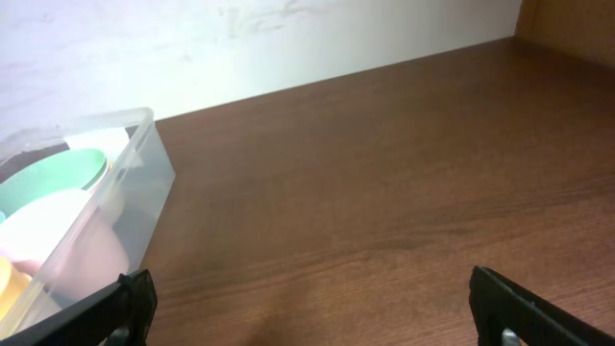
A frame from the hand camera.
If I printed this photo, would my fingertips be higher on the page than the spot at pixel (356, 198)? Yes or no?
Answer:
no
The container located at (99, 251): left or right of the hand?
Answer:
left
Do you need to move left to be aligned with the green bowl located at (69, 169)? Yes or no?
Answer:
yes
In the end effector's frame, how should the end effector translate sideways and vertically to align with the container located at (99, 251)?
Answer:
left 0.171m; down 0.095m
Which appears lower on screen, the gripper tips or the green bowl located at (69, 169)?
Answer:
the gripper tips
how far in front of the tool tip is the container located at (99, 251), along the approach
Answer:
0.133m
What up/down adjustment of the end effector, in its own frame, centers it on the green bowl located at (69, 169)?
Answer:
down 0.086m
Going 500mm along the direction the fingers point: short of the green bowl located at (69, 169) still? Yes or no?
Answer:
no
